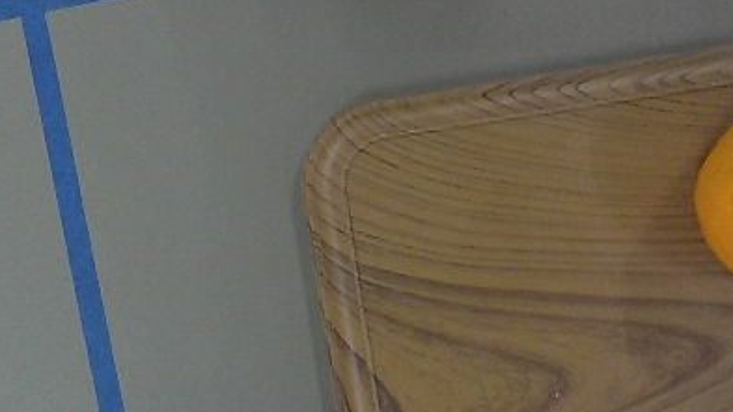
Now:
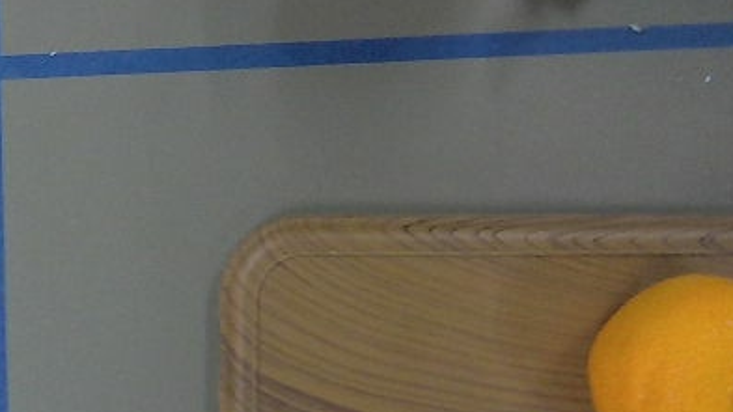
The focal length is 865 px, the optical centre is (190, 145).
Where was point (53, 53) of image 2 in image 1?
out of view
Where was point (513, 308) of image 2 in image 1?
[607, 158]
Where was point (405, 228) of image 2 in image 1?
[484, 95]
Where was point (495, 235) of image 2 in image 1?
[577, 87]
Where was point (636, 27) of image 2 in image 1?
out of view
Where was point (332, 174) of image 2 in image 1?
[400, 54]
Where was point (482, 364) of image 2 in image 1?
[583, 219]
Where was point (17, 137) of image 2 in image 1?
[73, 67]
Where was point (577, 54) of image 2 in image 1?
out of view
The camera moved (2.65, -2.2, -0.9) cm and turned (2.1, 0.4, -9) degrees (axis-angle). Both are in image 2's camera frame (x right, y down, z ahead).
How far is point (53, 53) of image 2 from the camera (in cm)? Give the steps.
Same point in image 1: out of view, so can't triangulate
Depth by eye ≈ 35.8 cm
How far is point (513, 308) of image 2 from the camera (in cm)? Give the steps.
Same point in image 1: (607, 158)
Lens distortion: small
With the camera's turn undone = (607, 158) rotated by (-2.1, -0.4, 9) degrees = (591, 254)
Parallax in x = 591 − 513 = 78 px
Pixels from centre = 591 − 190 = 401 px
Depth = (focal length × move right − pixels from centre × move ahead) ÷ parallax = (865 × 2.65 − 401 × (-0.9)) ÷ 78 = (2292.25 − (-360.9)) ÷ 78 = 2653.15 ÷ 78 = 34.0 cm
